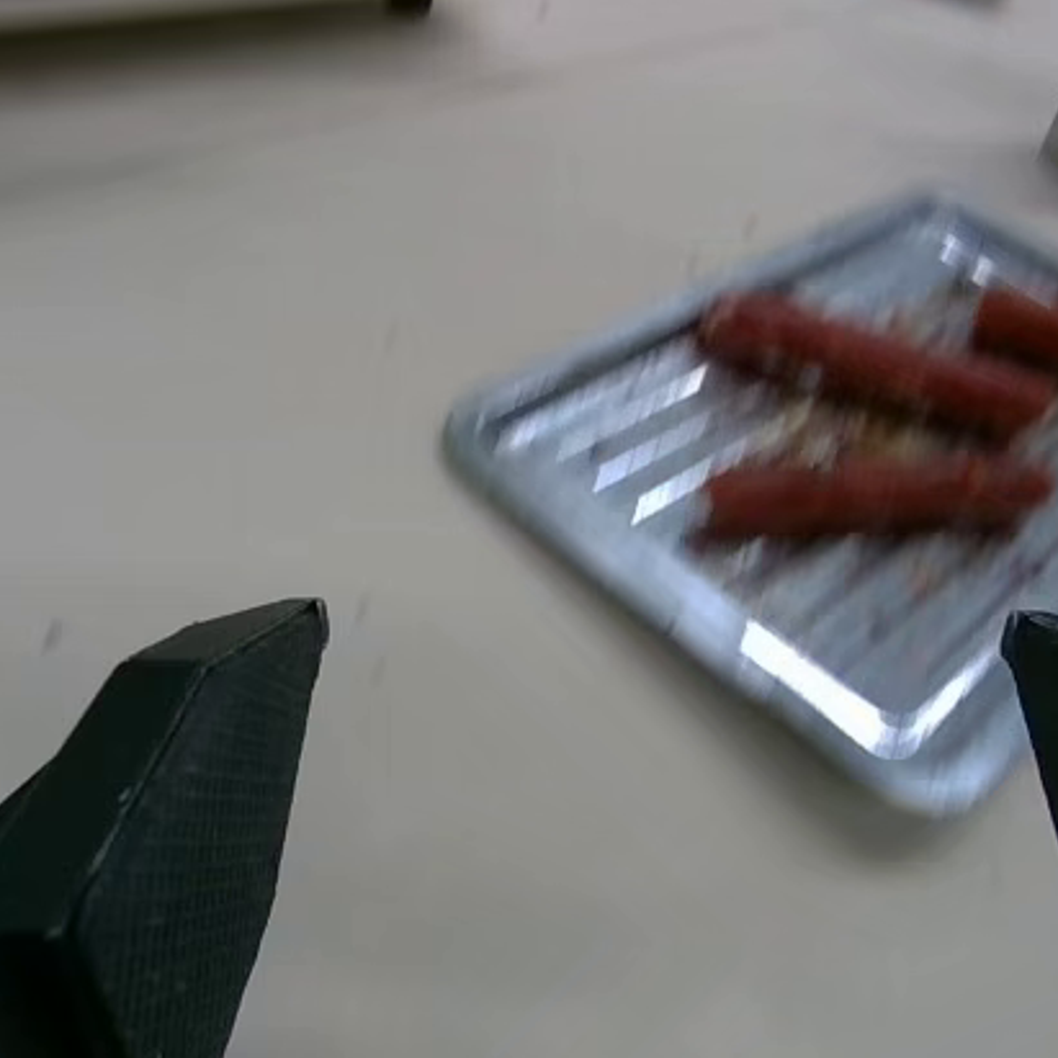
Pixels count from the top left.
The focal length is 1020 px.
1. When you look at this photo, can you tell me which of the two, the small reddish-brown cylindrical sausage near column 770, row 335 or the tray near column 863, row 639, is positioned farther away from the camera that took it? Use a full sentence.
In terms of distance to the camera, between the small reddish-brown cylindrical sausage near column 770, row 335 and the tray near column 863, row 639 the larger belongs to the small reddish-brown cylindrical sausage.
2. what length is the small reddish-brown cylindrical sausage near column 770, row 335
Use a full sentence.
The actual length of the small reddish-brown cylindrical sausage near column 770, row 335 is close to 4.1 inches.
3. Set the gripper width for the small reddish-brown cylindrical sausage near column 770, row 335: how wide is it? Use a full sentence.
The true width of the small reddish-brown cylindrical sausage near column 770, row 335 is 0.8 inches.
4. Determine the distance from the small reddish-brown cylindrical sausage near column 770, row 335 to the tray near column 863, row 639. Use a full sentence.
The direct distance between the small reddish-brown cylindrical sausage near column 770, row 335 and the tray near column 863, row 639 works out to 4.2 inches.
